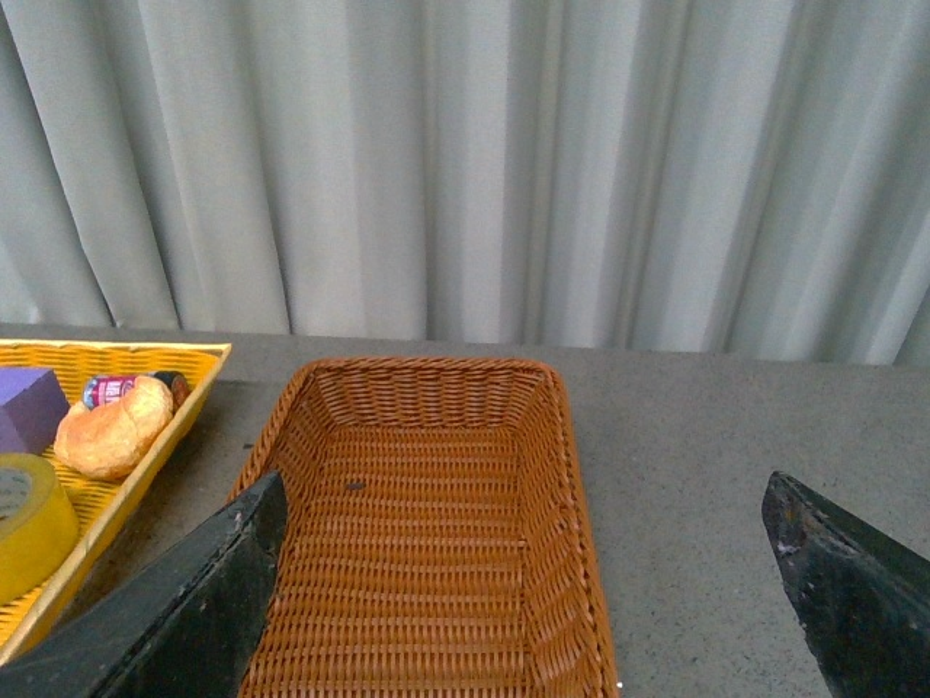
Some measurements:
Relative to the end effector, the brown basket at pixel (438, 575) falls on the left.
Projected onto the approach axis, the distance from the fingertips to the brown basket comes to 19.2 centimeters.
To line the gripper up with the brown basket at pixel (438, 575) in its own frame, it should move 2.8 centimeters left and 25.8 centimeters down.
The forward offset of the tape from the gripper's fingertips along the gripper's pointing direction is 20.6 centimeters.
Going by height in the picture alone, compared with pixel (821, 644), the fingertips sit higher.
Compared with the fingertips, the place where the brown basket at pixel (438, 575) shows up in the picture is lower.
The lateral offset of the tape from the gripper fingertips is 29.9 centimeters left.
